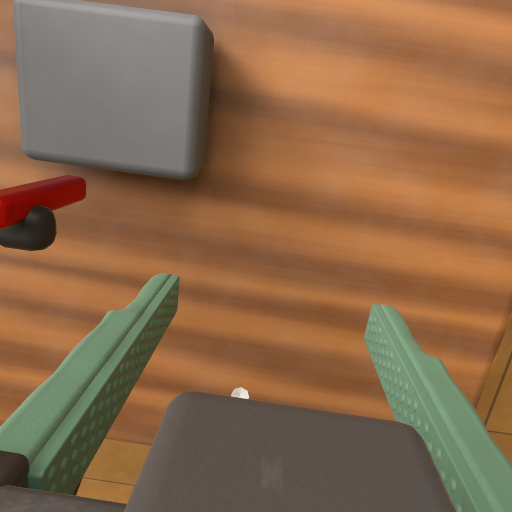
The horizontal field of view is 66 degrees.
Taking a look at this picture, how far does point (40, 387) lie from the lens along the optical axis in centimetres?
9.1

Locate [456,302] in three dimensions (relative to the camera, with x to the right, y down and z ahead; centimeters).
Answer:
(16.5, 3.8, 32.3)

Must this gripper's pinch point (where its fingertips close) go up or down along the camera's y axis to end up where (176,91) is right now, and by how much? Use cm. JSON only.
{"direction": "up", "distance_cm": 12.4}

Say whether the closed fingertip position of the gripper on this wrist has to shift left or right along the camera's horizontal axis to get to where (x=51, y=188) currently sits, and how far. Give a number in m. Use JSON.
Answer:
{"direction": "left", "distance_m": 0.107}

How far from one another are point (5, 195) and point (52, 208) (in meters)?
0.032

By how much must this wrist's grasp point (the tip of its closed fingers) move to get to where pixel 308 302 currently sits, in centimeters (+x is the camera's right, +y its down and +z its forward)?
(3.7, 1.7, 16.4)

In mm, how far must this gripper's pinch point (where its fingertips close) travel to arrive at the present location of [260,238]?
154

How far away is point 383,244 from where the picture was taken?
0.312 metres

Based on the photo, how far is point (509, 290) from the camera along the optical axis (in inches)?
12.49

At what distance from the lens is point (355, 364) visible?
1.138 ft

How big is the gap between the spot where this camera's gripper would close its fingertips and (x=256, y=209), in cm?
15.4

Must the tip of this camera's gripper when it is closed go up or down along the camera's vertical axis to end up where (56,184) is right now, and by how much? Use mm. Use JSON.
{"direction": "up", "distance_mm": 58}

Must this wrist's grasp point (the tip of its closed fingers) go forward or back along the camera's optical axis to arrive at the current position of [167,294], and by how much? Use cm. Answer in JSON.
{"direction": "back", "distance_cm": 2.0}

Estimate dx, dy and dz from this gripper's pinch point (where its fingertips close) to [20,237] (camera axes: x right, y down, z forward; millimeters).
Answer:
(-112, -30, 9)

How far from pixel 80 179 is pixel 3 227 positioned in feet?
0.218

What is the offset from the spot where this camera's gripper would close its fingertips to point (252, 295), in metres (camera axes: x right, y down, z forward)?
(-0.010, 0.012, 0.165)

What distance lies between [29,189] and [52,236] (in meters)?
0.023

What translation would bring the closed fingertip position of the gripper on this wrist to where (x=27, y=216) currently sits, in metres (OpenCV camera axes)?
(-0.108, -0.039, 0.007)

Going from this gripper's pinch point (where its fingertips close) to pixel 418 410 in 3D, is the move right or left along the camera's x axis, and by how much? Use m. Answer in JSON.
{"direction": "right", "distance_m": 0.037}

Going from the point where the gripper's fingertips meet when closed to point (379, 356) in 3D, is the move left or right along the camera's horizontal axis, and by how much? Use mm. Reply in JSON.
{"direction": "right", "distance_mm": 38}
